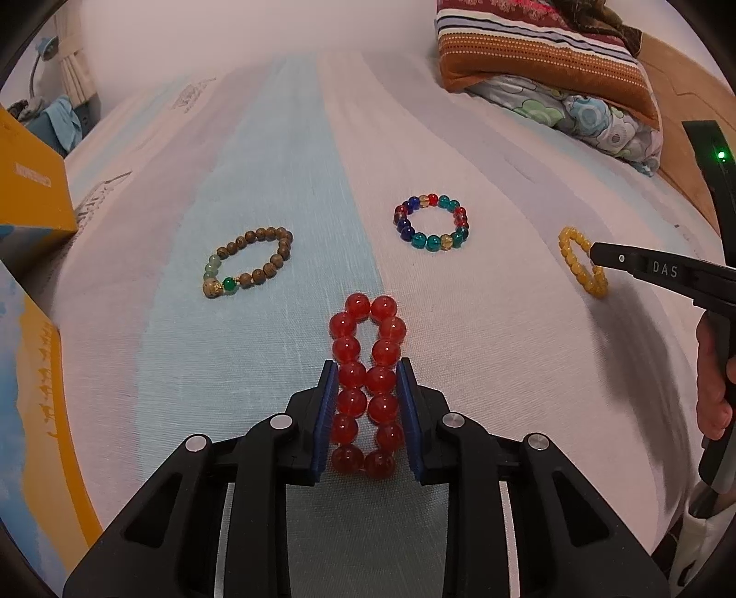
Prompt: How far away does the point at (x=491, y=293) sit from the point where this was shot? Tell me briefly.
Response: Relative to the camera, the point at (x=491, y=293) sits at a depth of 16.5 centimeters.

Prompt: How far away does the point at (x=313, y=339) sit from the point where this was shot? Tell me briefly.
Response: Relative to the camera, the point at (x=313, y=339) sits at a depth of 14.1 centimeters.

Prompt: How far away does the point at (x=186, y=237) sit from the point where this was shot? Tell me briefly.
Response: Relative to the camera, the point at (x=186, y=237) sits at a depth of 18.7 centimeters.

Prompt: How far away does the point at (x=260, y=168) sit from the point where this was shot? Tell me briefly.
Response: Relative to the camera, the point at (x=260, y=168) sits at a depth of 25.7 centimeters.

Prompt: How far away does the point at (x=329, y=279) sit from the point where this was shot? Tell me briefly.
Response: Relative to the camera, the point at (x=329, y=279) sits at a depth of 16.5 centimeters.

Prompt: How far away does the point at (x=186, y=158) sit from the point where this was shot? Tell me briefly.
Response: Relative to the camera, the point at (x=186, y=158) sits at a depth of 29.1 centimeters.

